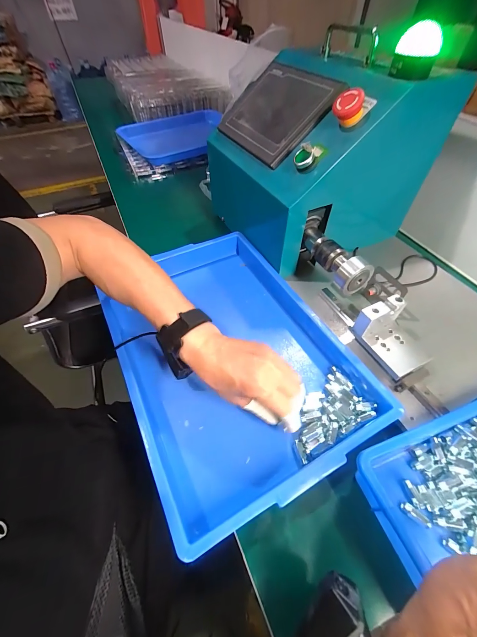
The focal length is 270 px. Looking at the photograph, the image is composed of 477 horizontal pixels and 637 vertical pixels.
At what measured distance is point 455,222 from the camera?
1.669ft

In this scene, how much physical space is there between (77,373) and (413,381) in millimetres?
877

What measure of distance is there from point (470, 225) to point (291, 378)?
47.2 cm

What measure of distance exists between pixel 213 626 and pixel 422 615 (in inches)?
33.70

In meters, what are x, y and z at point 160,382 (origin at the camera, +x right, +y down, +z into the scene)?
(-0.109, 0.090, 0.380)

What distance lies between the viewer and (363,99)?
1.137 ft

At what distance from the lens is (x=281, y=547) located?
0.284 m

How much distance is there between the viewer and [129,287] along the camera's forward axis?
0.321m

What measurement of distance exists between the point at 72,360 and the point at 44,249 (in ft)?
2.100

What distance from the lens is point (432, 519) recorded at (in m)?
0.287

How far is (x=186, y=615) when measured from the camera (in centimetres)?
73.9

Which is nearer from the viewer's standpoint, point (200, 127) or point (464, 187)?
point (464, 187)

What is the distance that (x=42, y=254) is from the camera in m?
0.296

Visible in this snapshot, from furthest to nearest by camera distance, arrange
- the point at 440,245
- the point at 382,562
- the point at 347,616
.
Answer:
the point at 440,245 > the point at 382,562 > the point at 347,616

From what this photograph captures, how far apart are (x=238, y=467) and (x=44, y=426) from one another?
22.1cm

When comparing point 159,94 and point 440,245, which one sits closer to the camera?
point 440,245

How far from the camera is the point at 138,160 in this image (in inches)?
33.37

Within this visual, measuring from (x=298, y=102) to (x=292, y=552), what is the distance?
0.591 m

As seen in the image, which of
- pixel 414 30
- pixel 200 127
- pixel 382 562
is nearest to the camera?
pixel 382 562

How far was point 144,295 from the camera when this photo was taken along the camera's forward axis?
0.324 metres

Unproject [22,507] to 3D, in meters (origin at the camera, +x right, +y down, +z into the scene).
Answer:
(-0.178, 0.155, 0.222)

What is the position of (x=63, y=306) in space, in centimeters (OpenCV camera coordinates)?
(-41.4, -2.9, 63.9)

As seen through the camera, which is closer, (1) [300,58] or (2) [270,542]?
(2) [270,542]
